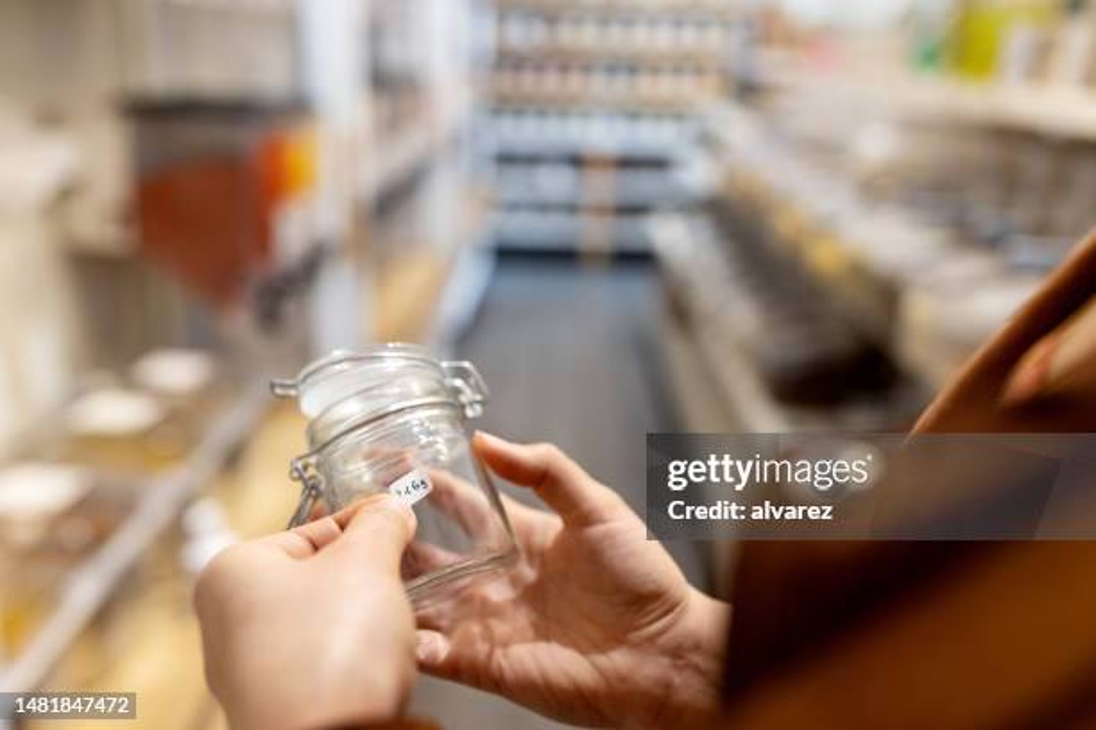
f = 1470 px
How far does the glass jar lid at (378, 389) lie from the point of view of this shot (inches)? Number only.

23.6

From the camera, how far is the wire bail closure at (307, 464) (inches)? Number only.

23.5

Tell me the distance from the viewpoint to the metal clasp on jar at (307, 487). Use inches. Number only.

23.3

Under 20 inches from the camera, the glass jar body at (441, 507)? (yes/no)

no

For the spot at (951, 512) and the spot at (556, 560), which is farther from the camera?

spot at (556, 560)

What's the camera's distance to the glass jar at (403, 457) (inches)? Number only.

23.5

